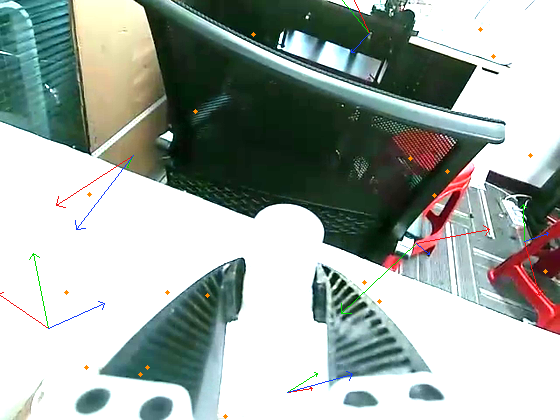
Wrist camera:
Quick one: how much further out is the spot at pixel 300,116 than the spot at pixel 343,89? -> ~0.099 m
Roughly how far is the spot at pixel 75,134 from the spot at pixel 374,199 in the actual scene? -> ~0.919 m
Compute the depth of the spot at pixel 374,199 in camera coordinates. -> ~0.603 m
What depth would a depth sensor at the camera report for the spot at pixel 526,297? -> ~1.359 m
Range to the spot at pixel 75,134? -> ~1.121 m
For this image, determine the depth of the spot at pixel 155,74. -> ~1.316 m
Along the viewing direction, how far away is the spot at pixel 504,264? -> ~1.461 m
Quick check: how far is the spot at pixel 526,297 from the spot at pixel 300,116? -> ~1.244 m
